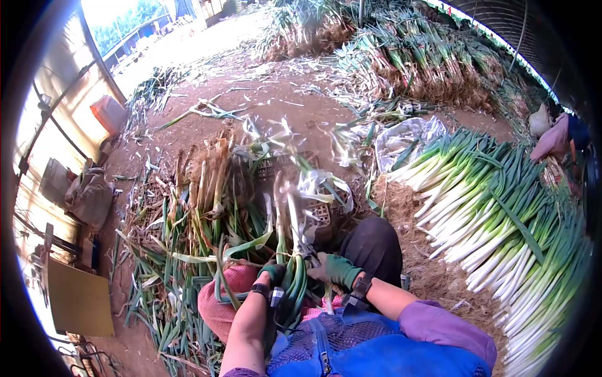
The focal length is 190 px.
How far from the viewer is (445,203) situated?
29.56 inches

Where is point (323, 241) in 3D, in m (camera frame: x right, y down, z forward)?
(0.090, 0.231, 0.909)

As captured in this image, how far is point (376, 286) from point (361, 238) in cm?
15.0

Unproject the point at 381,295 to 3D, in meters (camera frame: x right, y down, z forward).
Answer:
(0.177, 0.236, 0.375)

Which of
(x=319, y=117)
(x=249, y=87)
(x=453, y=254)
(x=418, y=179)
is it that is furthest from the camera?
(x=249, y=87)

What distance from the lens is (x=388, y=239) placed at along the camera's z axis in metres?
0.468

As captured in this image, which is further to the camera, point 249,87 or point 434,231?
point 249,87

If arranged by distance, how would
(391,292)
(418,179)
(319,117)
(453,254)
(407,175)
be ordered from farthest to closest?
(319,117), (407,175), (418,179), (453,254), (391,292)

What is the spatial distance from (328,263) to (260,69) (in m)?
2.109

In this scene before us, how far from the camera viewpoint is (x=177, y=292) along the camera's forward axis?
0.678m

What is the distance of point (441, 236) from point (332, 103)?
1.212 m

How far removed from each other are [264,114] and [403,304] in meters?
1.439

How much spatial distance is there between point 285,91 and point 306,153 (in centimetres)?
94.8

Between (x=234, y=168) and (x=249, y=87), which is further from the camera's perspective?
(x=249, y=87)

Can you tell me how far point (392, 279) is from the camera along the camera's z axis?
0.470 m

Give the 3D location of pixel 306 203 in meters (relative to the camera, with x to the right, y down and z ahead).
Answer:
(0.005, 0.039, 0.782)

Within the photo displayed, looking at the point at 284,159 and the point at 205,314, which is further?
the point at 284,159

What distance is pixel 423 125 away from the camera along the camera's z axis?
1.276 metres

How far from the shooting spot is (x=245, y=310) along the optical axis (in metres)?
0.377

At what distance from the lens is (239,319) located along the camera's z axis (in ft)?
1.142

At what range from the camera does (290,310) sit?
0.463 m

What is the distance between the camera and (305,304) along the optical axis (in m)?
0.571

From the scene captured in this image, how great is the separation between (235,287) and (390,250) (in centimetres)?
45.1
